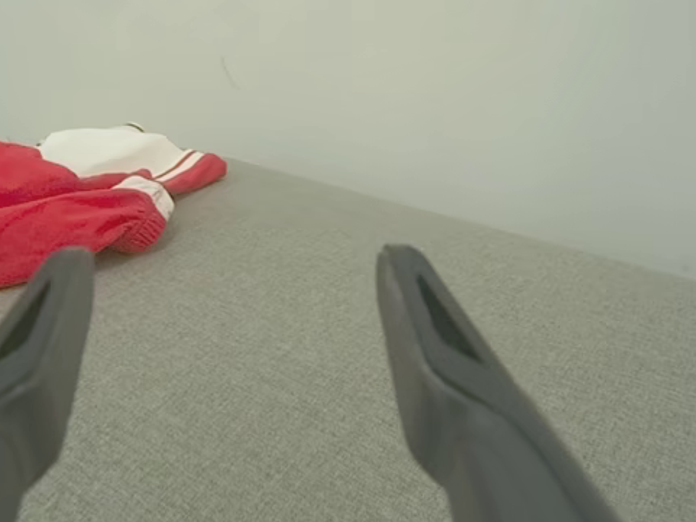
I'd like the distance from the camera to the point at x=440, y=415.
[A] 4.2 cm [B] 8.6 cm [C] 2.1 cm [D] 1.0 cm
B
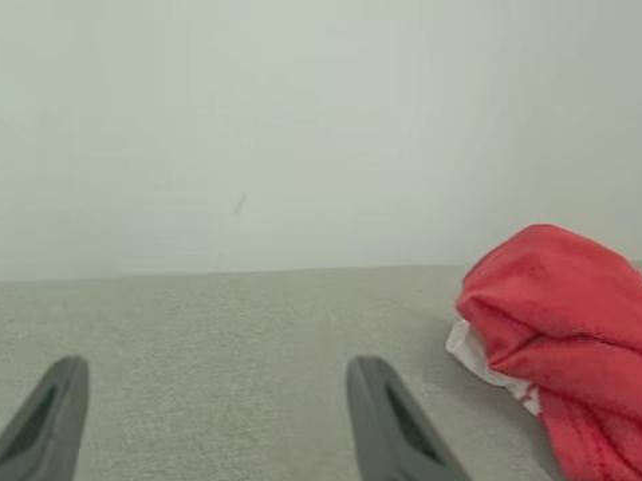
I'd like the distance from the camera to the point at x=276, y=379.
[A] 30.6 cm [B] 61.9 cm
A
